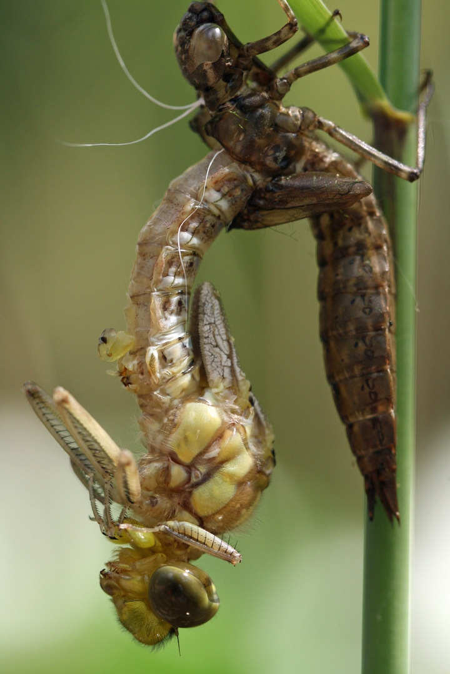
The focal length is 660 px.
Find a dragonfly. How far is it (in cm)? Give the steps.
Location: (172, 418)
Endpoints: (152, 643), (200, 161)
Apparent span = sqrt((200 - 152)**2 + (643 - 161)**2) = 484 px
True span ~ 3.8 cm
Distance = focal length * true span / apparent span = 660 * 3.8 / 484 = 5.2 cm
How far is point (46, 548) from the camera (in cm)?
6.6
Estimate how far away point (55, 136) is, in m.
0.07
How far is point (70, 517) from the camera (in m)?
0.07
